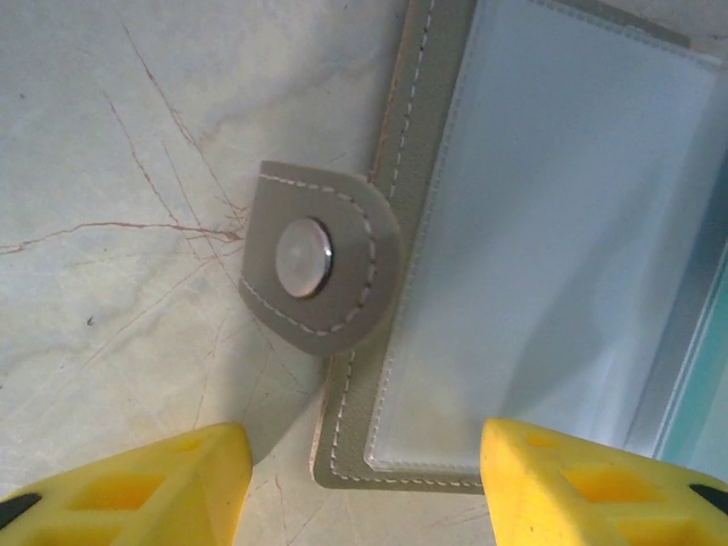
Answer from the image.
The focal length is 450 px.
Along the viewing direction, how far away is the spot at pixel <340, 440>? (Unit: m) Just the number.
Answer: 0.095
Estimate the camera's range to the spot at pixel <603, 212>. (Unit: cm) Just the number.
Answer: 9.5
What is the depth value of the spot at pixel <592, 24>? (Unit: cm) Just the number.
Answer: 8.7
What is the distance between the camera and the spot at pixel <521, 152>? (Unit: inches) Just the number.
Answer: 3.5
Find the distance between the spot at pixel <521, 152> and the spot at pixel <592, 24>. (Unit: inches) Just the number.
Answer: 1.1
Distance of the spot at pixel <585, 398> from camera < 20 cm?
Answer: yes
